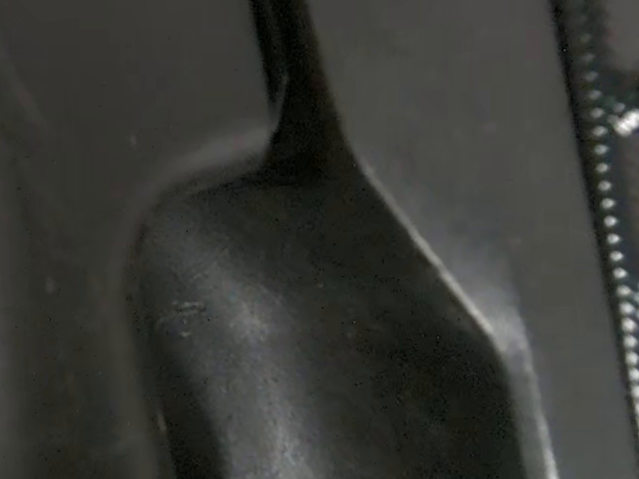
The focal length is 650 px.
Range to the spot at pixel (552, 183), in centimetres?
About 8 cm.
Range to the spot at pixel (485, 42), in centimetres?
About 7 cm.
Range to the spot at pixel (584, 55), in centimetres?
About 8 cm.
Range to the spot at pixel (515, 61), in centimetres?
About 8 cm.
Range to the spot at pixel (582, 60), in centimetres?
About 8 cm.
